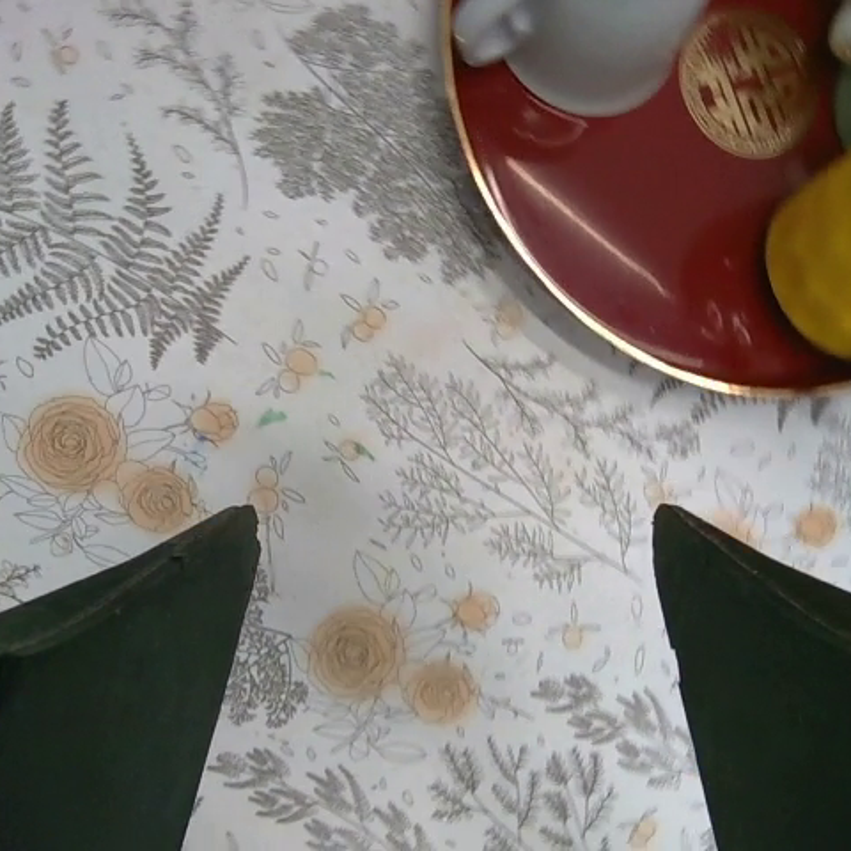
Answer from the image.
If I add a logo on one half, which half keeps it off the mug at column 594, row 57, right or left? left
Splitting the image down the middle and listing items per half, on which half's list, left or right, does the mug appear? right
